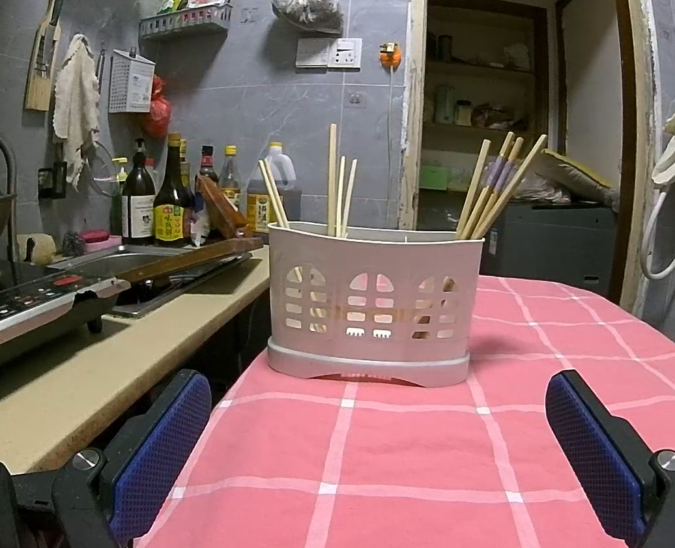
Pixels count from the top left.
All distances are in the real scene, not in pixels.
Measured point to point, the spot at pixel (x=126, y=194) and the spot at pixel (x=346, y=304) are 0.780 m apart.
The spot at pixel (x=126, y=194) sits 0.861 m from the camera.
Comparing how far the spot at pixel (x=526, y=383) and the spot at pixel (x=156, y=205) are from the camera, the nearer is the spot at pixel (x=526, y=383).
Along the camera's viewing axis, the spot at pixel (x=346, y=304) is 0.322 m out.
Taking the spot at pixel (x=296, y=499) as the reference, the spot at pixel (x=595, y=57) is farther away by 1.150 m.
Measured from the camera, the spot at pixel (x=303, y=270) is 0.325 m away.
